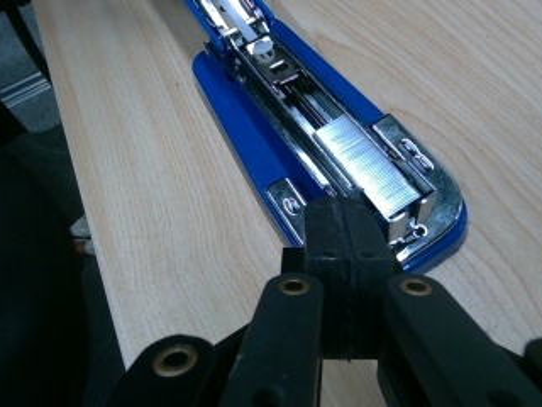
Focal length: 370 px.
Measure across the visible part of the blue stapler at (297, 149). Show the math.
Real size ≈ 5.5 cm
Edges: (257, 191), (355, 89)
Size in pixels = sqrt((355 - 257)^2 + (191 - 89)^2) = 141 px
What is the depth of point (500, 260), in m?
0.120
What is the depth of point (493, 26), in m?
0.165
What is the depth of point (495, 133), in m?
0.141
